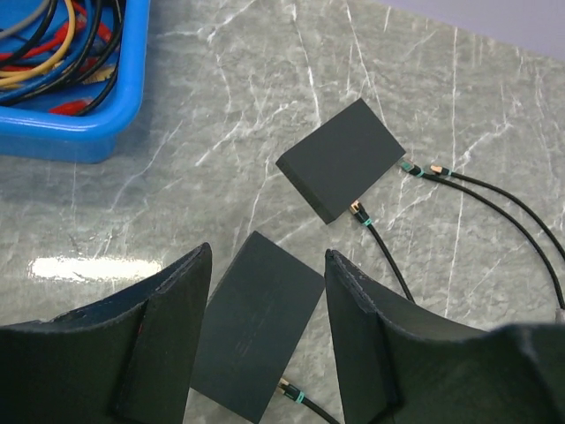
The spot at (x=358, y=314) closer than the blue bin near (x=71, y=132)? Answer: Yes
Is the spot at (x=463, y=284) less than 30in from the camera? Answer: Yes
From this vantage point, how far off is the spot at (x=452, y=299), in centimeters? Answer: ~46.2cm
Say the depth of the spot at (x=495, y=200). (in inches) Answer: ~21.5in
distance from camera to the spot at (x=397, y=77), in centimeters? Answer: ~54.8cm
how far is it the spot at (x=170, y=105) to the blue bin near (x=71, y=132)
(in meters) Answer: ~0.180m
